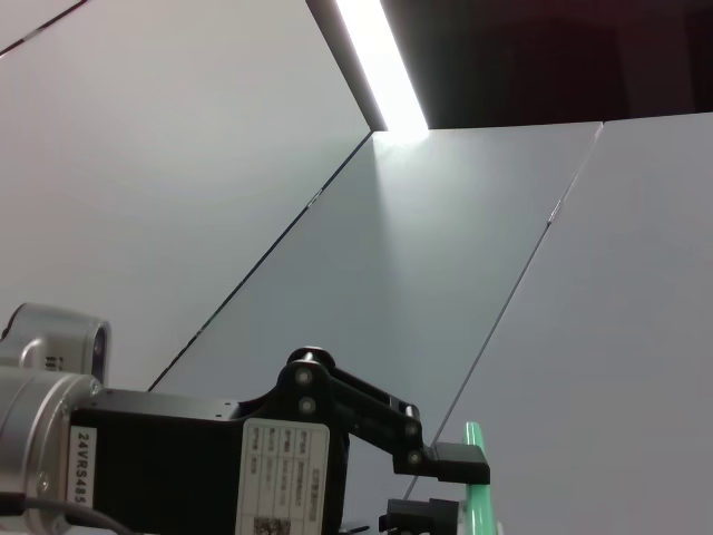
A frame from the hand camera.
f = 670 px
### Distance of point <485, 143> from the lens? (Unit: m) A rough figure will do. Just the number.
1.04

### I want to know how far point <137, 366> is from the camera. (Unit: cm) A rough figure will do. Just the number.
86

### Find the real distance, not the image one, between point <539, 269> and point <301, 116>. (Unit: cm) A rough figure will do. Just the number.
50

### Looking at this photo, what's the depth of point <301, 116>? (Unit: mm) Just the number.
1087

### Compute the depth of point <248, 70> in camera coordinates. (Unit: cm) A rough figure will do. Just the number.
100

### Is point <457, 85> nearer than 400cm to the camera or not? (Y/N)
Y.

